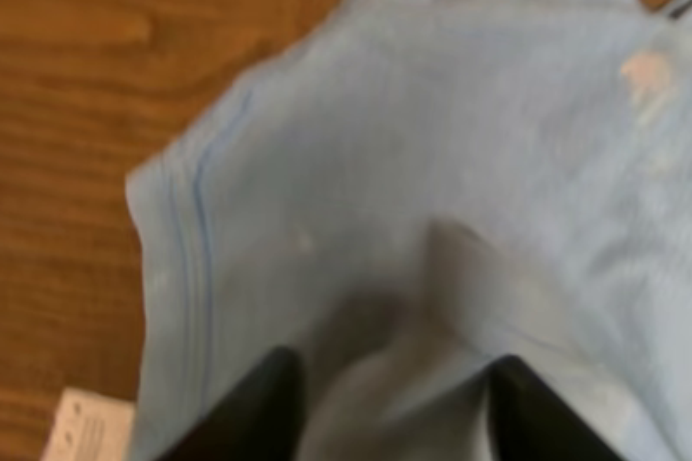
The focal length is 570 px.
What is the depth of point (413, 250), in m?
0.171
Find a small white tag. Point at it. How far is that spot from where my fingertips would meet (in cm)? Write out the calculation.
Where the fingertips would meet: at (395, 377), depth ≈ 9.5 cm
Small white tag: at (92, 427), depth ≈ 16.9 cm
Forward = object depth − fingertip depth = 16.9 − 9.5 = 7.4 cm
Right of the fingertips ≈ -9.2 cm
Down from the fingertips ≈ 4.2 cm
Straight-line distance = √(forward² + right² + down²) = √(7.4² + (-9.2)² + 4.2²) = 12.5 cm
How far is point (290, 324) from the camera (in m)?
0.169
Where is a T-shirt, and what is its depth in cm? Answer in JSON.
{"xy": [685, 153], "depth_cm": 17.3}
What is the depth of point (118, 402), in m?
0.170
